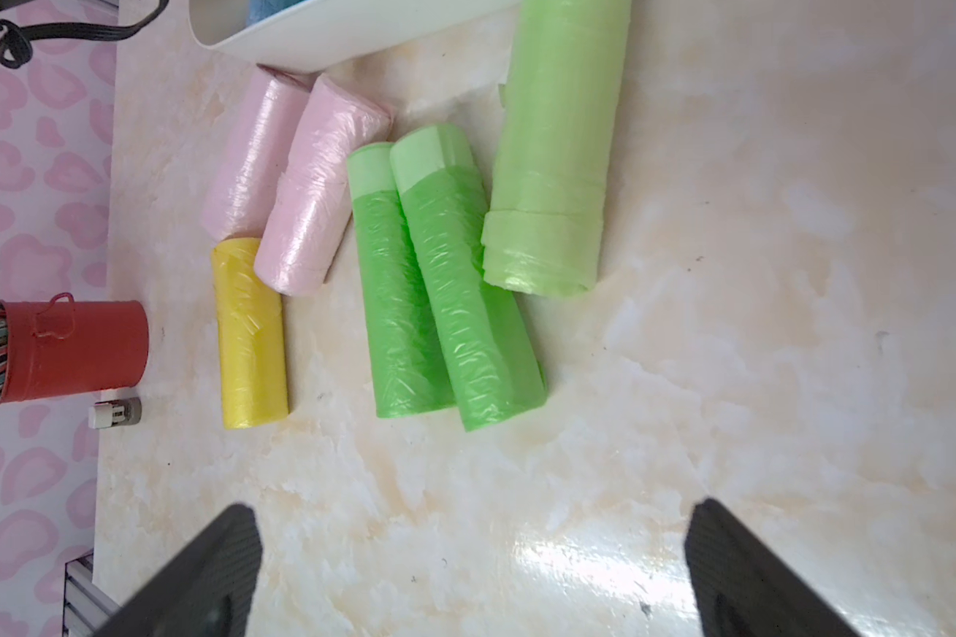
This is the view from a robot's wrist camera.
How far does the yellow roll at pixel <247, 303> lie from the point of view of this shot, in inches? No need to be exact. about 14 inches
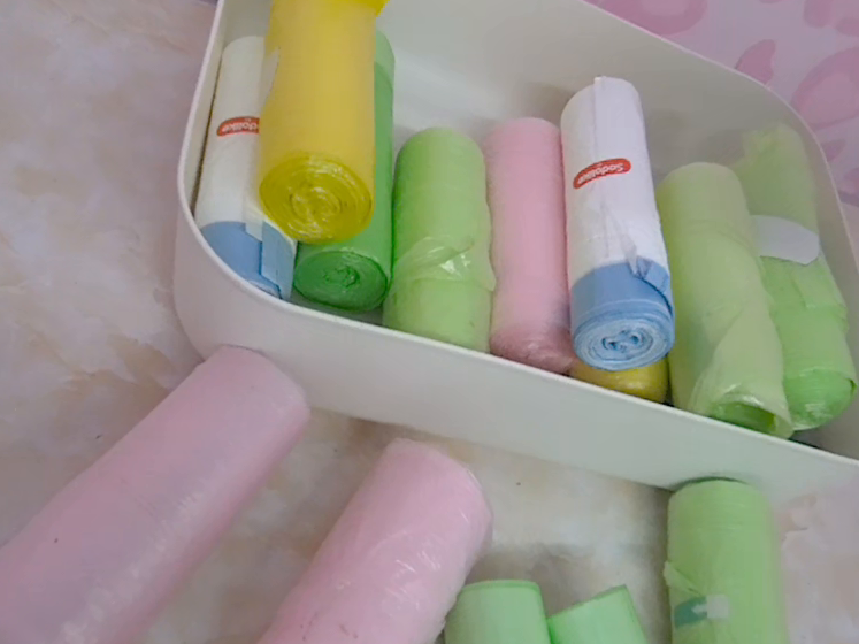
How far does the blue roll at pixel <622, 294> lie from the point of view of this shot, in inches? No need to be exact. about 13 inches
